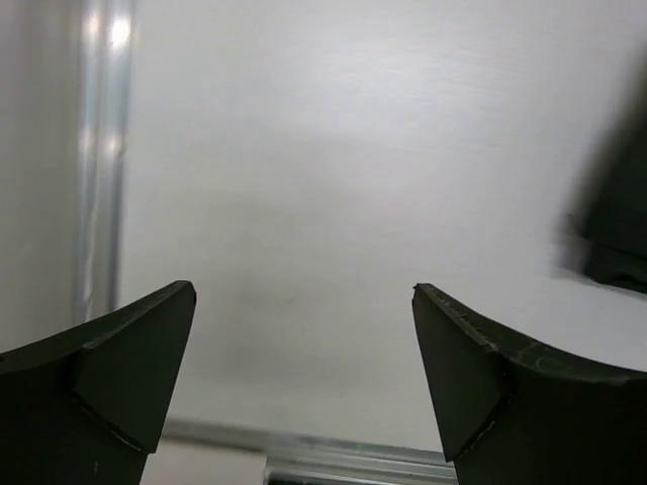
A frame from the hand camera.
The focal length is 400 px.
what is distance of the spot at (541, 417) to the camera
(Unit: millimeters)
63 millimeters

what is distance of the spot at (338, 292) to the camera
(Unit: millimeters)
357 millimeters

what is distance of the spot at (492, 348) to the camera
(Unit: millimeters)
83 millimeters

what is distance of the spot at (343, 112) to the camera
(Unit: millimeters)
328 millimeters

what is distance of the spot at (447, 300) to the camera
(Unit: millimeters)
118 millimeters

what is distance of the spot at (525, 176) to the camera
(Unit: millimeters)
338 millimeters

